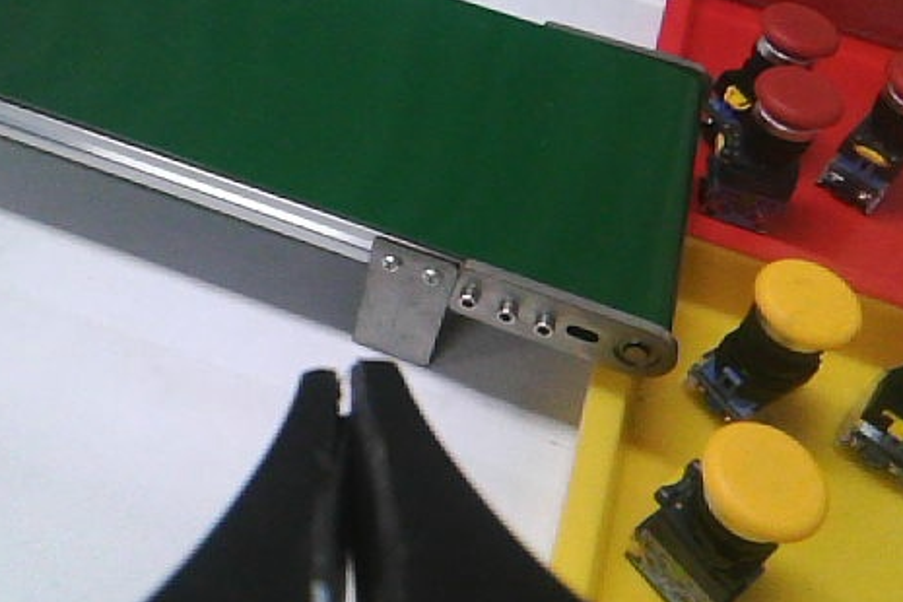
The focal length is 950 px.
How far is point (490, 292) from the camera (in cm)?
34.6
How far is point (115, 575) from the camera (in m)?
0.328
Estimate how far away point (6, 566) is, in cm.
32.7
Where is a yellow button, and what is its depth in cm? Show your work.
Position in the image: (764, 484)
Endpoints: (703, 482), (824, 482)
Apparent size = 824 − 703 = 121 px
Real size ≈ 3.6 cm
Depth = focal length × real size ÷ apparent size = 950 × 3.6 ÷ 121 = 28.3 cm
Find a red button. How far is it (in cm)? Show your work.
Position in the image: (799, 32)
Endpoints: (762, 11), (833, 51)
Apparent size = √((833 − 762)² + (51 − 11)²) = 81 px
Real size ≈ 3.6 cm
Depth = focal length × real size ÷ apparent size = 950 × 3.6 ÷ 81 = 42.2 cm
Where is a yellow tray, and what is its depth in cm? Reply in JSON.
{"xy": [876, 591], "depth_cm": 34.9}
